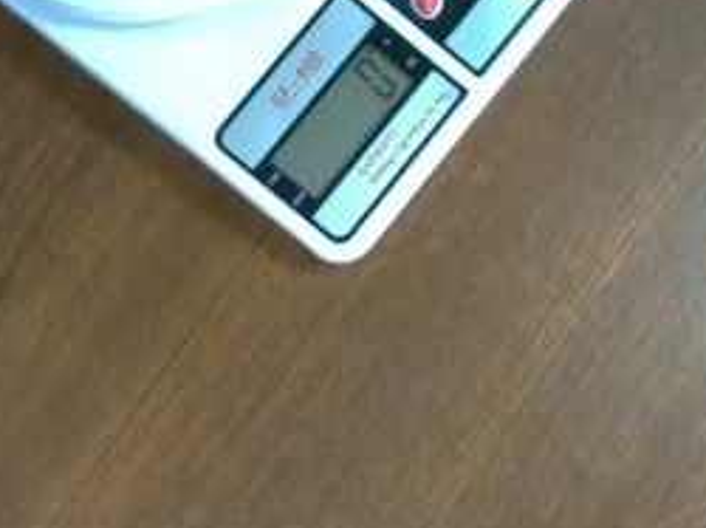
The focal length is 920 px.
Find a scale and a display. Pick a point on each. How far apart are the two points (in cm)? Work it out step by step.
Scale: pixel (362, 9), depth ≈ 30.4 cm
Display: pixel (371, 88), depth ≈ 30.4 cm
Difference in the image plane ≈ 2.6 cm
Depth difference = 30.4 − 30.4 = 0.0 cm
Total distance = √(difference in the image plane² + depth difference²) = √(2.6² + 0.0²) = 2.6 cm
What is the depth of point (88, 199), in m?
0.318
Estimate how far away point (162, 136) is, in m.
0.320
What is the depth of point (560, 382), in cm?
31.2
